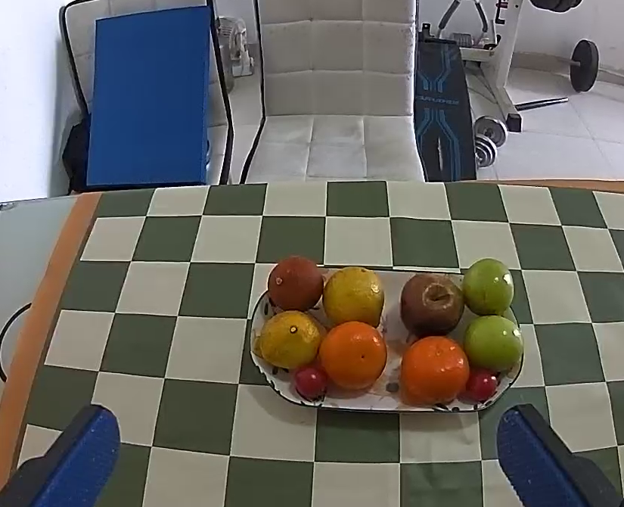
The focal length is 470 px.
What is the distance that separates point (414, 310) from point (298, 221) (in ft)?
0.683

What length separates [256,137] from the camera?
116.6 centimetres

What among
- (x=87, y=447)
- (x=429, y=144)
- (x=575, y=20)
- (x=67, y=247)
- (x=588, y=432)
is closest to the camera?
(x=87, y=447)

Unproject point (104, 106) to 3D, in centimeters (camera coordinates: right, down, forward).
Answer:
(-49.3, -35.5, 98.8)

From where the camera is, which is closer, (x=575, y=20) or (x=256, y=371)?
(x=256, y=371)

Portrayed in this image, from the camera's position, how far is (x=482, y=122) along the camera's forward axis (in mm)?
1714

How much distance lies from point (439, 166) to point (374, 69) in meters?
0.527

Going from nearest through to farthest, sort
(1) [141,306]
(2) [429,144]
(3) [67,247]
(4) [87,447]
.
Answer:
(4) [87,447] → (1) [141,306] → (3) [67,247] → (2) [429,144]

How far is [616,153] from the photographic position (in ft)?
5.824

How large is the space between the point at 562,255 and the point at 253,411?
1.370ft

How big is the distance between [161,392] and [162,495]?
0.354 ft

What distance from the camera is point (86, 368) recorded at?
45.8cm

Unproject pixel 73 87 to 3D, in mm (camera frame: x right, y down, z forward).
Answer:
(-643, -458, 1084)

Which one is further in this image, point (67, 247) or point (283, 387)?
point (67, 247)

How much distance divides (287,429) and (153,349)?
0.557ft

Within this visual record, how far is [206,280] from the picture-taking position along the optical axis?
0.525 m

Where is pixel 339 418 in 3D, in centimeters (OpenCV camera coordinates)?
(2.7, 15.7, 42.1)

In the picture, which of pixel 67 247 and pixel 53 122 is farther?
pixel 53 122

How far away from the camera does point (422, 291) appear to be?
0.434 meters

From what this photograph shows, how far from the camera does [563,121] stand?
74.92 inches

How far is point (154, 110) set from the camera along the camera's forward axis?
3.261ft

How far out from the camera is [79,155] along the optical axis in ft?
3.498

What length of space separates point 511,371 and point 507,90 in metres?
2.041
